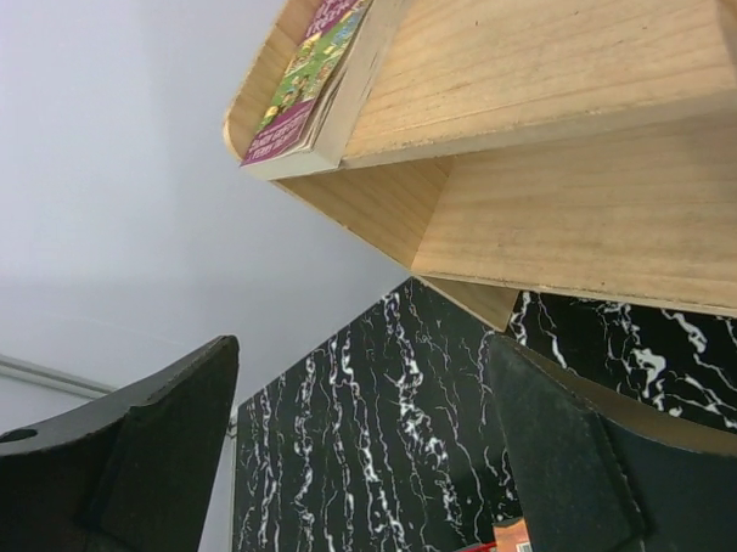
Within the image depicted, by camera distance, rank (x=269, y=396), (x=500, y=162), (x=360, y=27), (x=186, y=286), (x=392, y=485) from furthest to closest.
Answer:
(x=269, y=396)
(x=186, y=286)
(x=392, y=485)
(x=500, y=162)
(x=360, y=27)

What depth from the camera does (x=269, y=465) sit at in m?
0.961

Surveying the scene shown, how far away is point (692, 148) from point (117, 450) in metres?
0.449

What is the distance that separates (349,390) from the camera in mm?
884

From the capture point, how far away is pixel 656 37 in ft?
0.608

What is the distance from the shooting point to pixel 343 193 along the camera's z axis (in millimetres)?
503

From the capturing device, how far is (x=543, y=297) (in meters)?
0.676

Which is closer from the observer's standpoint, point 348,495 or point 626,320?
point 626,320

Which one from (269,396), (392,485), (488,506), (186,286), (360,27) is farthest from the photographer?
(269,396)

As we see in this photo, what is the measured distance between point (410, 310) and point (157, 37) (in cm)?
55.9

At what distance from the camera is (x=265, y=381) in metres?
1.091

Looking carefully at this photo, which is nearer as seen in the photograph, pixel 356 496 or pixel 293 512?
pixel 356 496

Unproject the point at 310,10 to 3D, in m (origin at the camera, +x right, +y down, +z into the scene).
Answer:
(-0.055, -0.253, 0.456)

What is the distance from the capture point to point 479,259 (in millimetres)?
498

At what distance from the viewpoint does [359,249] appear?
2.740 feet

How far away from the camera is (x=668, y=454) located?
6.1 centimetres

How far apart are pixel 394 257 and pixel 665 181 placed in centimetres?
27.7

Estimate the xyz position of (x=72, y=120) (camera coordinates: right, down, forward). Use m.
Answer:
(-0.373, -0.195, 0.596)

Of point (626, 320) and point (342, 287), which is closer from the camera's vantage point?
point (626, 320)

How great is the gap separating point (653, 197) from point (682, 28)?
0.791 ft

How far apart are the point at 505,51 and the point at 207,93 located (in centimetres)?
45.7

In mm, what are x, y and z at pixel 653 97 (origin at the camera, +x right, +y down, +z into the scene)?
(104, -65, 174)

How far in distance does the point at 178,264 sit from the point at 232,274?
0.297 ft
